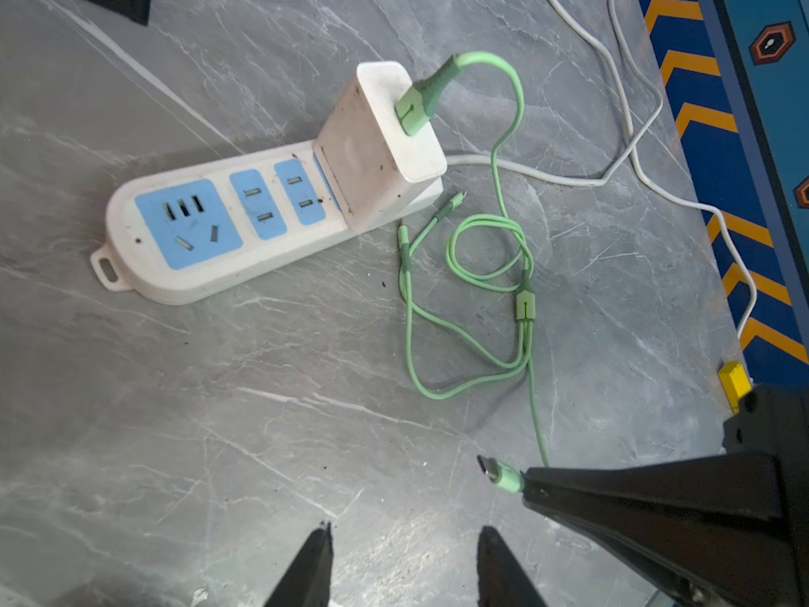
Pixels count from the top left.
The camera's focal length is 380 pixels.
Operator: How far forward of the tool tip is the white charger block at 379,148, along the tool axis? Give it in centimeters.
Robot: 12.9 cm along the approach axis.
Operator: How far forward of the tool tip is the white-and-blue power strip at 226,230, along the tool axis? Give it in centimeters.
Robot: 12.1 cm along the approach axis.
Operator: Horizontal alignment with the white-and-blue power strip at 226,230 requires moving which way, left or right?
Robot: The answer is left.
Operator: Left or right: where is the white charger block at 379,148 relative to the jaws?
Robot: The white charger block at 379,148? left.
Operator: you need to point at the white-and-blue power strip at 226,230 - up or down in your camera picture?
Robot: Go up.
